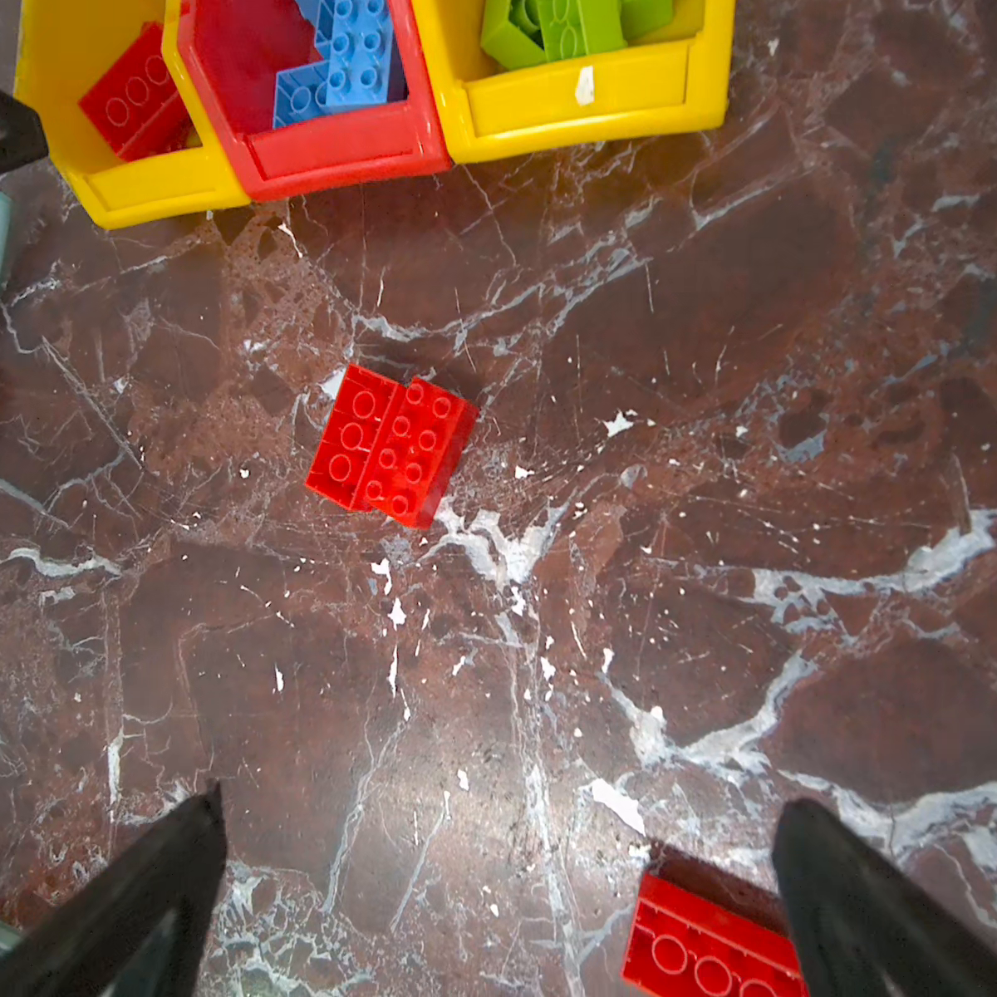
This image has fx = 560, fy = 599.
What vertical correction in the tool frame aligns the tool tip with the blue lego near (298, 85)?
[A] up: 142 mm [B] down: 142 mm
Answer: A
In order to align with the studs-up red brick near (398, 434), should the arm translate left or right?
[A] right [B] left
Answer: B
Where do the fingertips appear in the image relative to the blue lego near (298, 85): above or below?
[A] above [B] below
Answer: B
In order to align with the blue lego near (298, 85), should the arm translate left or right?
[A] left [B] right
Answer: A
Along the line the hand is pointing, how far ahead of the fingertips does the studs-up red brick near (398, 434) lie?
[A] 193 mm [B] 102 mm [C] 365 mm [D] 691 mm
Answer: A
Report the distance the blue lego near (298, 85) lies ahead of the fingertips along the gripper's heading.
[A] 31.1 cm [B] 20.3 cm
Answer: A
